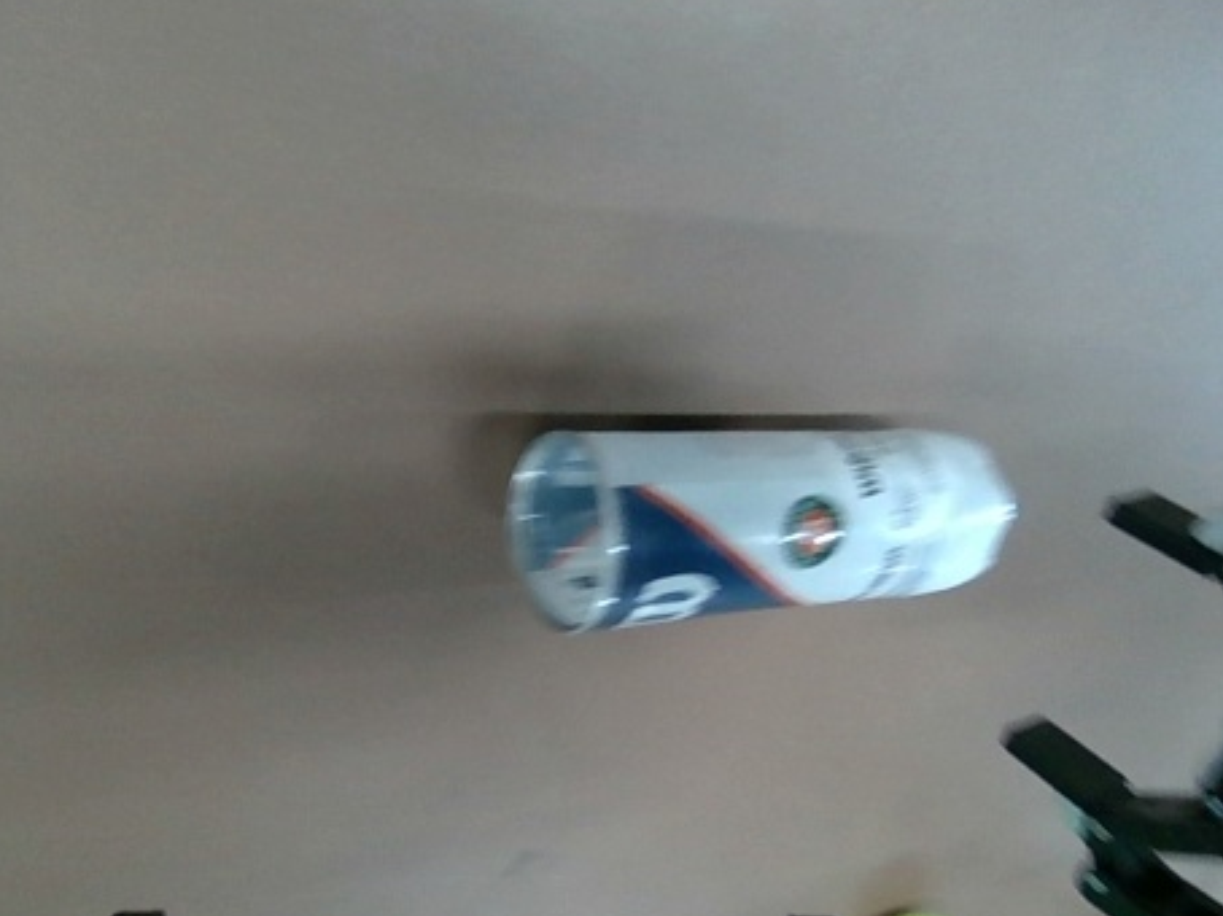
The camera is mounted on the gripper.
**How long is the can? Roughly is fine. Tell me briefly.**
Around 0.22 meters long.

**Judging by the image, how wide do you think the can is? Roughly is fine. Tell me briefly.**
Probably around 0.07 meters.

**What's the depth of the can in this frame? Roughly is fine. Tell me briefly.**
0.37 meters from the camera.

